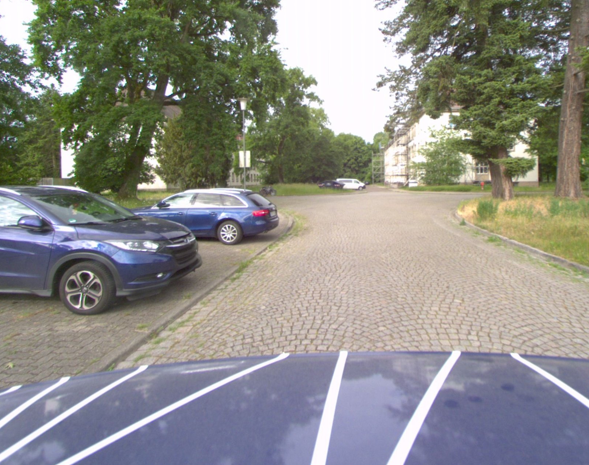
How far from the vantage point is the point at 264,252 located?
882 cm

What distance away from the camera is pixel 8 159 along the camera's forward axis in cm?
2318

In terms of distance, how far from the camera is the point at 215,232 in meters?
9.16

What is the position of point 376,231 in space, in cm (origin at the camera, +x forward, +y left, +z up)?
(1099, -281, 4)

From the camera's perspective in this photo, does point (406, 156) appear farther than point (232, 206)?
Yes

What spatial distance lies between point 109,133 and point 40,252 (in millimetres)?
20262

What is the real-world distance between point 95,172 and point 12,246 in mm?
26156

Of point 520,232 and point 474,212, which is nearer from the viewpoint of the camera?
point 520,232

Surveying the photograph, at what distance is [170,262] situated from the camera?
489 cm

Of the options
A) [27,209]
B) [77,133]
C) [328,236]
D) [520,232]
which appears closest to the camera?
[27,209]

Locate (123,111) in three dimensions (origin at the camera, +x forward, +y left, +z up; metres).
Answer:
(22.44, 10.68, 7.84)

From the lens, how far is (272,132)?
55779 mm

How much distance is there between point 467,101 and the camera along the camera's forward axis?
1417 centimetres

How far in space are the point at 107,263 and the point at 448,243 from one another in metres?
7.59

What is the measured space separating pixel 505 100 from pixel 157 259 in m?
14.9

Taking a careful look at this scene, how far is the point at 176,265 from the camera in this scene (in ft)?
18.1

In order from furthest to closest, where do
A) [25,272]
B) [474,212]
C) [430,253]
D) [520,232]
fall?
[474,212]
[520,232]
[430,253]
[25,272]

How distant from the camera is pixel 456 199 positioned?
2481 centimetres

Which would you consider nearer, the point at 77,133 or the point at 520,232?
the point at 520,232

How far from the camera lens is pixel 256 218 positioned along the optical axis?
892 centimetres

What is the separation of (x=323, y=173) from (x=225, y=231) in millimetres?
65428

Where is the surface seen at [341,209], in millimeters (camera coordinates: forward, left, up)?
(18554, -2762, 1289)

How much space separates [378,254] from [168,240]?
173 inches
